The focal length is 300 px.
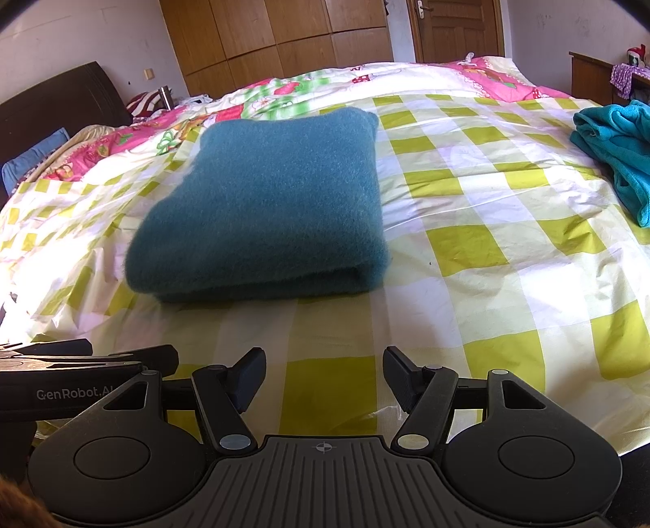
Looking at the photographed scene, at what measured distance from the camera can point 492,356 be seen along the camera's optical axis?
155 mm

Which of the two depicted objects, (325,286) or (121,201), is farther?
(121,201)

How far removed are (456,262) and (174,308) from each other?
0.231 metres

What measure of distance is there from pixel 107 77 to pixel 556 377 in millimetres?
1994

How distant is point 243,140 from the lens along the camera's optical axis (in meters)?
0.290

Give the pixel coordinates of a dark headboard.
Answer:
[60,101]

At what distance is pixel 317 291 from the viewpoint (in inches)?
8.43

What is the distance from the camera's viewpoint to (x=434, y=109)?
43.8cm

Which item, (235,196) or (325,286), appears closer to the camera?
(325,286)

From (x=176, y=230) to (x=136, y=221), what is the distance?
0.655 ft

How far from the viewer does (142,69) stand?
141.9cm

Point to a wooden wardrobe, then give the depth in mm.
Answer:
[284,36], 1658 mm

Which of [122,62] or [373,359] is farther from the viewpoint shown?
[122,62]

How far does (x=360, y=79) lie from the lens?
0.608 m

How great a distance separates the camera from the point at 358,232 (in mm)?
194

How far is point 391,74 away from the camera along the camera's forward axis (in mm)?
564

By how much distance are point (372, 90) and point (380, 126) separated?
0.187 metres

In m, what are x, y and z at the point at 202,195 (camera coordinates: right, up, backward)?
(-0.108, 0.075, -0.244)

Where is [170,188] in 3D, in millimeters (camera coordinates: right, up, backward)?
(-256, 153, -436)
